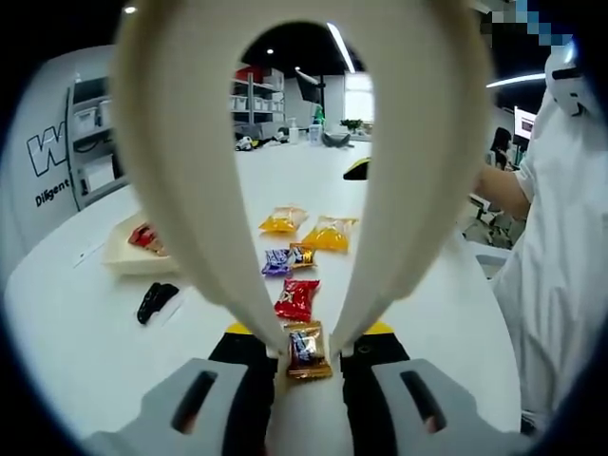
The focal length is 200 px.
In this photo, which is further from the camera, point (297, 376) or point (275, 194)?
point (275, 194)

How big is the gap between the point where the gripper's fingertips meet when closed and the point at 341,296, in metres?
0.047

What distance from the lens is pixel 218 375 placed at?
0.050 metres

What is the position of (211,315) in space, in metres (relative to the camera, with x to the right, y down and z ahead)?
(-0.078, 0.071, 0.137)

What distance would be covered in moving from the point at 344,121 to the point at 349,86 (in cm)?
142.0

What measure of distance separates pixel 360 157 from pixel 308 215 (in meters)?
0.613

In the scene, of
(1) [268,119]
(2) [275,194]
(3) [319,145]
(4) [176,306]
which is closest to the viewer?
(4) [176,306]

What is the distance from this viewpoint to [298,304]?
0.460 ft

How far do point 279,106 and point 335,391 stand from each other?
464.4 cm

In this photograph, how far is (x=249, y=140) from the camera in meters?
1.094

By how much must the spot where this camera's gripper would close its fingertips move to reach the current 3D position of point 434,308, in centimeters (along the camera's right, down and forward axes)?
(11.1, 1.9, 1.3)

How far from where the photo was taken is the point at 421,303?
14.5cm

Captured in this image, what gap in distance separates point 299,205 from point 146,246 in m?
0.244

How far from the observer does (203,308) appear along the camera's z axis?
14.2cm

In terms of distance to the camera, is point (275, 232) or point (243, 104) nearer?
point (275, 232)

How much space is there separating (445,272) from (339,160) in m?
0.621

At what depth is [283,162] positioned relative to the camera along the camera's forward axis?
672 millimetres

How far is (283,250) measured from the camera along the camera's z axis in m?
0.206

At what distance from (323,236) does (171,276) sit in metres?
0.171

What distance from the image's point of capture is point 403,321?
0.131m

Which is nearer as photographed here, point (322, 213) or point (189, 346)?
point (189, 346)

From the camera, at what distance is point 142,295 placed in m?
0.140

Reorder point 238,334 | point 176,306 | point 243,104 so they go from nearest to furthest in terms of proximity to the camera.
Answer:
1. point 238,334
2. point 176,306
3. point 243,104

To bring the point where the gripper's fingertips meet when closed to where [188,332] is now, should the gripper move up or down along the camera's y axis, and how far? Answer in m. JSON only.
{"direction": "down", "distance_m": 0.031}

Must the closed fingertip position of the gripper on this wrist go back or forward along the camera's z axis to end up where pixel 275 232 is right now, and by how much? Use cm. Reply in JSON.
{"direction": "forward", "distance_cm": 12.6}

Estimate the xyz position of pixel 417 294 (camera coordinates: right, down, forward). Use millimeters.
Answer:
(98, 61, 155)

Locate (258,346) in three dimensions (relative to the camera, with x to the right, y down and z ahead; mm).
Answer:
(-21, 50, 72)
